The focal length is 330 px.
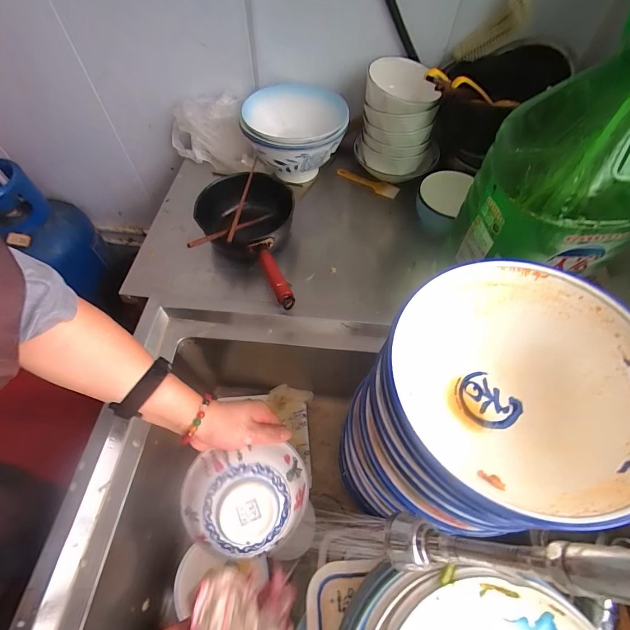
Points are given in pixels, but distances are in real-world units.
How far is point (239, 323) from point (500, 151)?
45.3 centimetres

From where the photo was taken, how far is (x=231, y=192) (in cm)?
69.1

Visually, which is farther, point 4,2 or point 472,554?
point 4,2

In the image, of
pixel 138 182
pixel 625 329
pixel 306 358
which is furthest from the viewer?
pixel 138 182

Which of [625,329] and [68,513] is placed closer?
[625,329]

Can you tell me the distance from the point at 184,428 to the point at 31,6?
3.093ft

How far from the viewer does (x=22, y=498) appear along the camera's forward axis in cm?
47.5

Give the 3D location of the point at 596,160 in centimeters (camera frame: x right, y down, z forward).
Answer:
(28.8, -15.8, 34.1)

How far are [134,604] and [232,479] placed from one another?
0.33m

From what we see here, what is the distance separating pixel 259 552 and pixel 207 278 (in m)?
0.45

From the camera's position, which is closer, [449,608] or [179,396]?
[449,608]

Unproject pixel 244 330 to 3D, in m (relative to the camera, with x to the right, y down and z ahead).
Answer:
(-0.117, 0.026, 0.552)

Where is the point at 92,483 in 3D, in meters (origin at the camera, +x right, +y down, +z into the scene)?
(-0.283, 0.215, 0.425)

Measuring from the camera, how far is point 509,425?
31.9 centimetres

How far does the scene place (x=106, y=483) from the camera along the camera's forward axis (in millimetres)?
432

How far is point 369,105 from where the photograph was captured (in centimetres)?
66.6

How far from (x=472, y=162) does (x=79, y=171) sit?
112.1 cm

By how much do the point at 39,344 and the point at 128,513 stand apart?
381mm

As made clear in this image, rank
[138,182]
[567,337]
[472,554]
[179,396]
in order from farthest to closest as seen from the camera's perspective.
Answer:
[138,182] → [179,396] → [567,337] → [472,554]

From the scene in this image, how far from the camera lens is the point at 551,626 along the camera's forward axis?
0.28m

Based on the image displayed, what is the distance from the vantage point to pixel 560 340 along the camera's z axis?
0.31 meters

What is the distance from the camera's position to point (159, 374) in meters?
0.37

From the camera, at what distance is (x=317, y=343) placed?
0.55m
